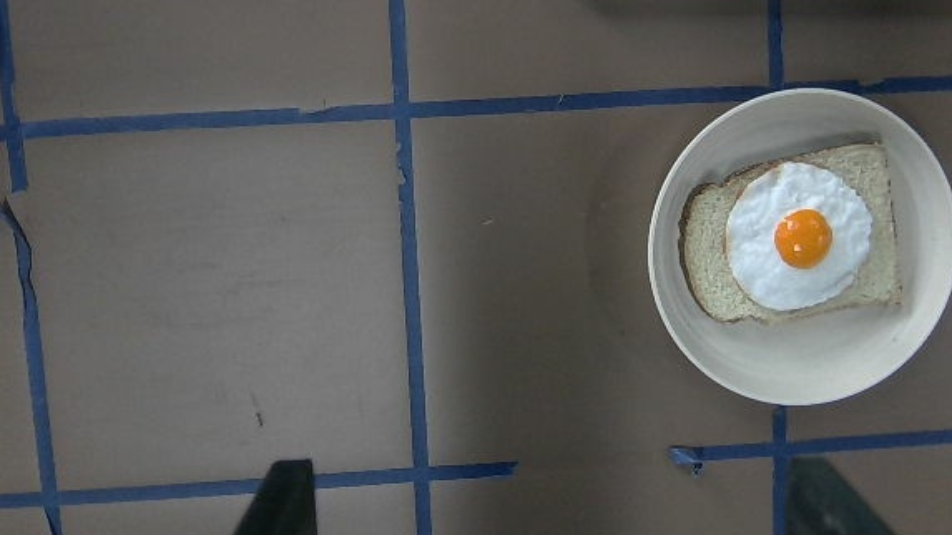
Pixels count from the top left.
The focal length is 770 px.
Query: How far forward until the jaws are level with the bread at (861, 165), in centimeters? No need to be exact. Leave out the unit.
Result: 33
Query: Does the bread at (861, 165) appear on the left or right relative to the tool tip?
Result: right
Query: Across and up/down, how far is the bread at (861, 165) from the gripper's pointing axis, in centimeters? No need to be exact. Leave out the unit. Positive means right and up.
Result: 22, 4
